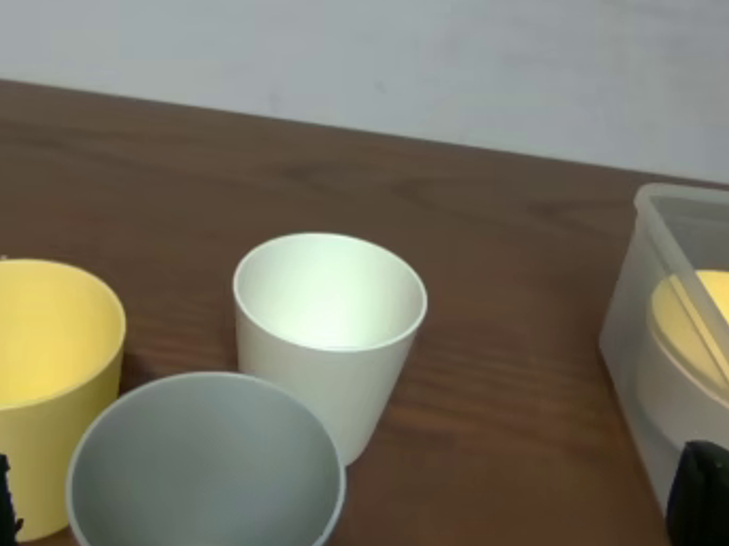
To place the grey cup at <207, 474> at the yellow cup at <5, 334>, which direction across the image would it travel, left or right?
left
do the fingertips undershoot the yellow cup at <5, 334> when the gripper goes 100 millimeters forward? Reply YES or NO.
YES.
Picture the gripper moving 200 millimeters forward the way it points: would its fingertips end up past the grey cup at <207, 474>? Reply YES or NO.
YES.
